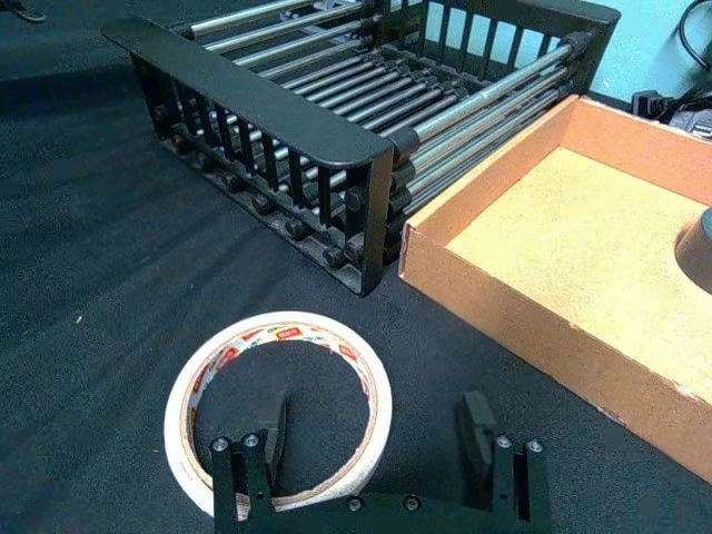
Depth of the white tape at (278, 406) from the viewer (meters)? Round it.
around 0.18 meters

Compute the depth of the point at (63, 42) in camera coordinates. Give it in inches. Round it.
around 18 inches

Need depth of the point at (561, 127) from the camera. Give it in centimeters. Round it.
around 32 centimeters

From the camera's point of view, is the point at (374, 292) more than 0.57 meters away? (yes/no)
no

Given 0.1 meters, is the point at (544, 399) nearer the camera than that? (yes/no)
no

